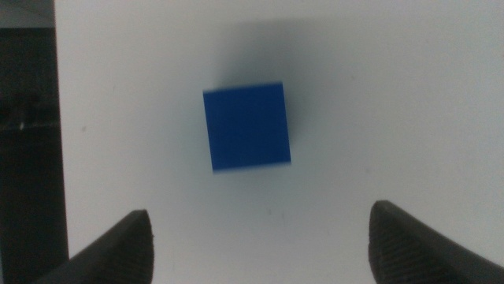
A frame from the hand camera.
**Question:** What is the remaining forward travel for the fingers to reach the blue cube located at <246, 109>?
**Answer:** 4.3 inches

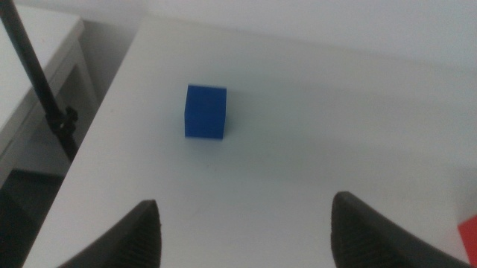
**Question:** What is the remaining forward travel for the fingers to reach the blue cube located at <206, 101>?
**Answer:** 11.9 inches

